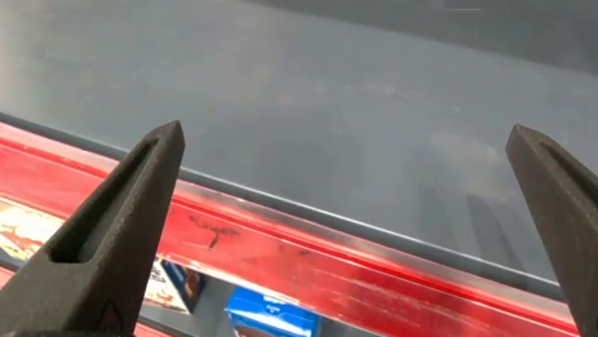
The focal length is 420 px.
How big is the depth gap between the point at x=85, y=56 and the point at x=89, y=285 (m)? Return JSON.
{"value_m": 0.201}
In this picture, how far from the camera is the point at x=226, y=109 (m)? Return JSON.
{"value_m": 0.244}
Along the camera's depth axis, how much farther is the point at x=234, y=238 than the point at x=80, y=266 (m)? Return JSON.
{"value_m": 0.132}
How far away from the viewer does the point at x=134, y=216 sit (m)? Return JSON.
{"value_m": 0.092}
Find the distance between the point at x=496, y=174 and the camera. Report lengths in m. Return JSON.
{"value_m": 0.215}
If I drew a straight line from the point at x=89, y=285 to the point at x=134, y=216, how long would it be (m)? Return JSON.
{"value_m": 0.022}
How far is it from the point at x=496, y=174 over to the point at x=85, y=56 (m)? Return JSON.
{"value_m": 0.257}
